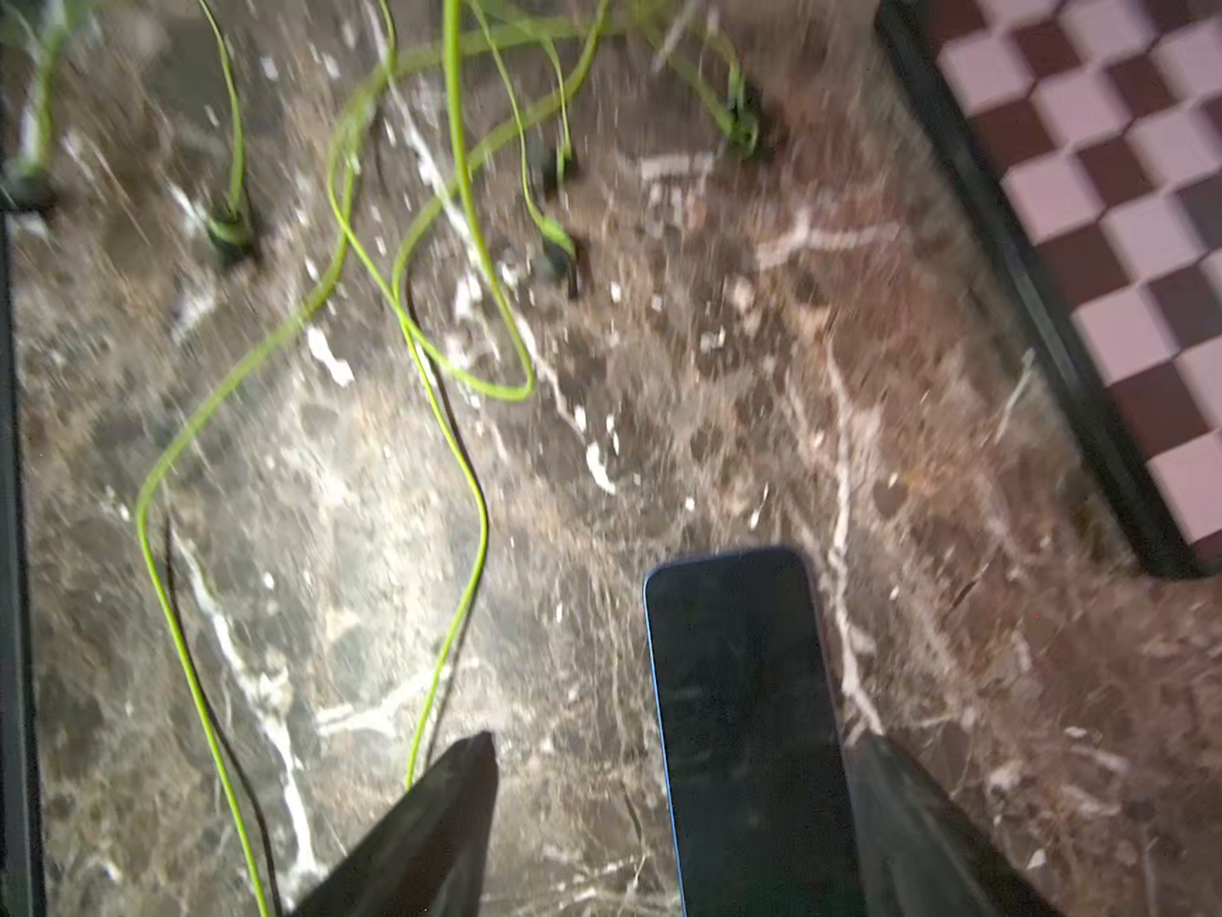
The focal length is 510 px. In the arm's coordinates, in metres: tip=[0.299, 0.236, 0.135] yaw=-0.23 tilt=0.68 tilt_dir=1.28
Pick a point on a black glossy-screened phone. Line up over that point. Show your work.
Black glossy-screened phone: pixel (747, 720)
Spot straight below the gripper: (654, 669)
Offset right in the image ≈ 0.037 m
Offset up in the image ≈ -0.019 m
Image right, in the arm's axes = (cos(yaw), sin(yaw)) = (cos(-0.23), sin(-0.23)) = (0.974, -0.228)
Image up, in the arm's axes = (-sin(yaw), cos(yaw)) = (0.228, 0.974)
Move = offset right × image right + offset up × image up = 0.037 × (0.974, -0.228) + (-0.019) × (0.228, 0.974) = (0.032, -0.027) m
Goal = tip + move = (0.299, 0.236) + (0.032, -0.027) = (0.331, 0.209) m
Distance to move = √(0.032² + (-0.027)²) = 0.042 m
Lined up to begin with (within 0.02 m)? 0.042 ≥ 0.02, so no
